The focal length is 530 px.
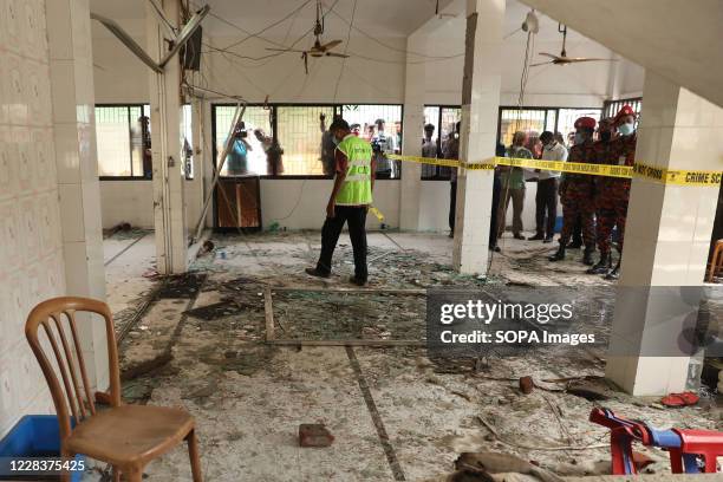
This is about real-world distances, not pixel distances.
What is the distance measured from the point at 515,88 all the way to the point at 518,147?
1.80 meters

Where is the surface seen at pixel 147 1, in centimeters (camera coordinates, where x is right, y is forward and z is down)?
(-186, 460, -207)

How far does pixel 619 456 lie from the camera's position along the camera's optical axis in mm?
2205

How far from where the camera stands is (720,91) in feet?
7.30

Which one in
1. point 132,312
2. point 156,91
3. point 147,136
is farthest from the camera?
point 147,136

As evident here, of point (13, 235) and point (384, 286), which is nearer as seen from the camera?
point (13, 235)

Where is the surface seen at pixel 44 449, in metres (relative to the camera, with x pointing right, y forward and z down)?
(-1.32, 2.21, 0.87)

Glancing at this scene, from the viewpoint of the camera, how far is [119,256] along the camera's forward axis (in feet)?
21.9

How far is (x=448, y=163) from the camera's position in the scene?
7.29 metres

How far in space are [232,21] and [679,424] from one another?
7.43 m

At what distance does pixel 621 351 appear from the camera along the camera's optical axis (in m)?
3.35

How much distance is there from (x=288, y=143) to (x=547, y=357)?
6.10 metres

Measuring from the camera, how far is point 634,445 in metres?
2.70

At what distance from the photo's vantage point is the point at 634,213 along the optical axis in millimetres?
3268

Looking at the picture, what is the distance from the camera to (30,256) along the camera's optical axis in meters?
2.36

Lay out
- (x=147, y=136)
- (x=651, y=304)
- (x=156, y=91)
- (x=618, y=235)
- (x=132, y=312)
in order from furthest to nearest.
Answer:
(x=147, y=136) > (x=618, y=235) > (x=156, y=91) > (x=132, y=312) > (x=651, y=304)

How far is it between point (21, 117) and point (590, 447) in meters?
3.07

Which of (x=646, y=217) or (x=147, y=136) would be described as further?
(x=147, y=136)

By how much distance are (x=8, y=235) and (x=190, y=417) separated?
1.08m

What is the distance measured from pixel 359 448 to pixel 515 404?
1041 mm

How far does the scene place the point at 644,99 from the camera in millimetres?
3152

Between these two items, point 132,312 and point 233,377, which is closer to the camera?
point 233,377

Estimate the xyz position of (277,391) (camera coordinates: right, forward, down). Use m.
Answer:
(-0.51, 3.20, 0.91)
